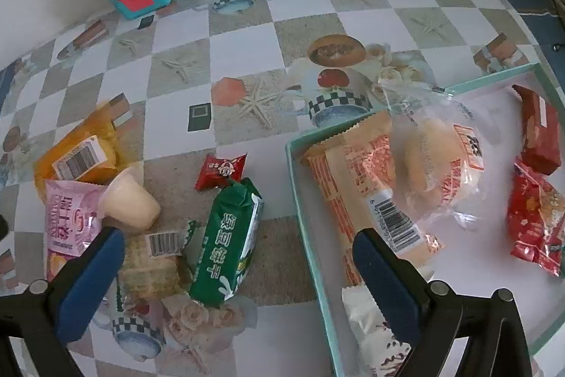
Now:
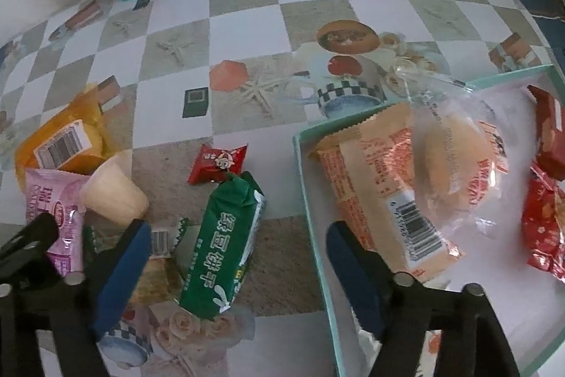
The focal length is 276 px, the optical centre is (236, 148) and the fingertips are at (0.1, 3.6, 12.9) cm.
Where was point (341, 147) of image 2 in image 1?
[327, 153]
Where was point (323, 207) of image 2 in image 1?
[316, 207]
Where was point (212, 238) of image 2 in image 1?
[217, 235]
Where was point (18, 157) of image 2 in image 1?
[37, 170]
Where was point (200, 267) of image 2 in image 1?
[207, 261]
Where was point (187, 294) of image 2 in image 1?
[195, 286]
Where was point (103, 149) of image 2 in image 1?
[117, 161]
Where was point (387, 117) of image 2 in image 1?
[368, 125]
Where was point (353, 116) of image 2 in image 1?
[339, 125]
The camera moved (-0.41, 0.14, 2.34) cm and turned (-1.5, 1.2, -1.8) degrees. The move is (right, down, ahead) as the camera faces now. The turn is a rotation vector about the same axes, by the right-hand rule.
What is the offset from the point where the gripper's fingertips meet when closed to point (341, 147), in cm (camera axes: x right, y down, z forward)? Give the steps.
Same point in image 1: (327, 153)
Lens distortion: too large to triangulate
Estimated depth: about 13.8 cm
Right of the camera: about 5.6 cm
Down from the camera: about 0.0 cm
Offset = (right, down, depth) - fingertips = (5.6, 0.0, 13.8) - (0.1, 3.6, 12.9) = (5.5, -3.6, 0.9) cm
If I closed now, would that point be between the fingertips? no
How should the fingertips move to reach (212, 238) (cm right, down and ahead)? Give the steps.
Same point in image 1: (217, 235)
Lens distortion: small
With the camera's turn undone = (217, 235) rotated by (1.5, -1.2, 1.8) degrees = (209, 227)
Disparity in y = 227 - 238 = -11 px
Pixels from centre = 227 - 148 = 79 px
Depth = (focal length * move down - pixels from centre * move ahead) / disparity = (276 * 0.14 - 79 * 2.34) / (-11) = (38.64 - 184.86) / (-11) = -146.22 / (-11) = 13.3 cm
Right of the camera: about -1.2 cm
Down from the camera: about 4.6 cm
Offset = (right, down, depth) - fingertips = (-1.2, 4.6, 13.3) - (0.1, 3.6, 12.9) = (-1.3, 1.0, 0.4) cm
If I closed now, would that point be between the fingertips? yes
